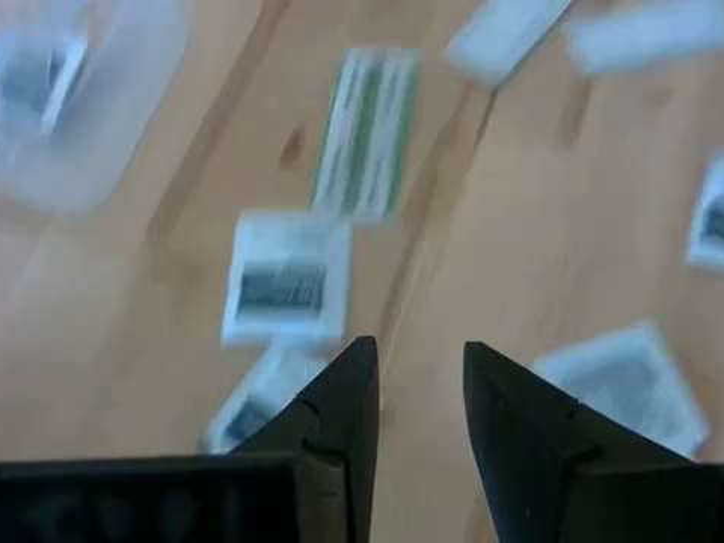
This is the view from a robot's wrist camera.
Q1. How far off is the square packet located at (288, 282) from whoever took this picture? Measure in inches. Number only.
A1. 8.5

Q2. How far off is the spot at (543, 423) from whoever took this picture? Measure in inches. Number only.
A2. 2.7

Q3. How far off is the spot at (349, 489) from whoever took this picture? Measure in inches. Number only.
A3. 2.6

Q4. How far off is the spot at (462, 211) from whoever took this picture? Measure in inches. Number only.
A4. 8.8

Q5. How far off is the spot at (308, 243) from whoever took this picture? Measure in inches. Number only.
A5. 8.7

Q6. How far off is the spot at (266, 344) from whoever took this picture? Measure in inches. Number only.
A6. 8.2

